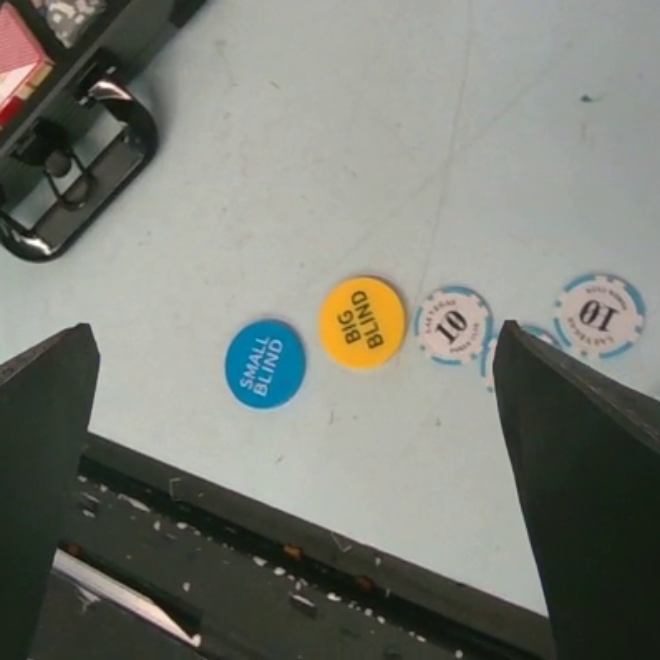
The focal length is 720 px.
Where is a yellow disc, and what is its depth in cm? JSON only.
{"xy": [363, 310], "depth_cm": 39.1}
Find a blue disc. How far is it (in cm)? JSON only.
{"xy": [266, 362], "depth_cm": 41.1}
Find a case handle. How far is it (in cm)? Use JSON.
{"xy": [37, 244], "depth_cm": 48.6}
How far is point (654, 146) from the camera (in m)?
0.347
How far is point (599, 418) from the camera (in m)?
0.098
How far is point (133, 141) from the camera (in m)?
0.466
